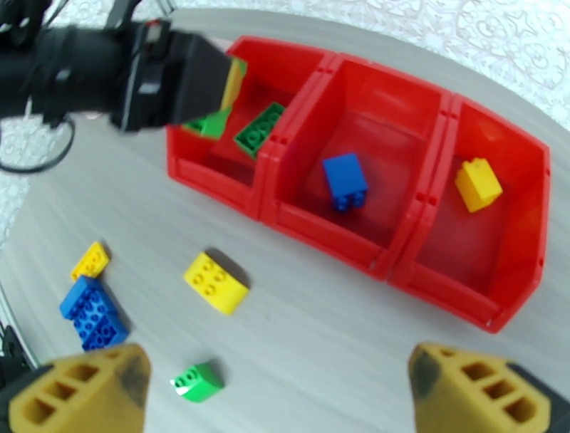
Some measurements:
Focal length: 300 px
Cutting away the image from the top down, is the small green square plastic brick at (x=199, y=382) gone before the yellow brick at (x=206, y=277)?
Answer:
no
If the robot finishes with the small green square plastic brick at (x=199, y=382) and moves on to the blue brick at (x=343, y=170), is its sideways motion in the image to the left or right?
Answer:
right
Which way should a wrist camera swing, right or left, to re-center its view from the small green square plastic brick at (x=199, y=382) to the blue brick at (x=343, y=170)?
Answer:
right
